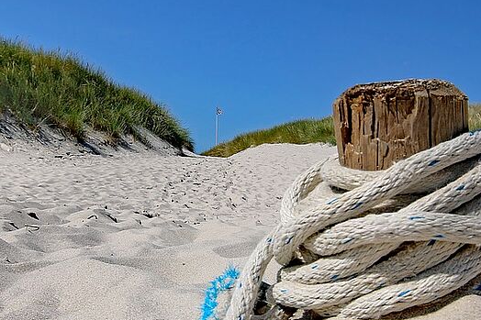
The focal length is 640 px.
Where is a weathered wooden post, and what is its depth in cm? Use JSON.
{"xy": [396, 121], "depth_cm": 61.1}
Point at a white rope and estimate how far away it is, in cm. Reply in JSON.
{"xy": [375, 253], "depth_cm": 58.2}
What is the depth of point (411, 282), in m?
0.576
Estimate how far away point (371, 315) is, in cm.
58.1
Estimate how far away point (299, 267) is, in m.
0.634
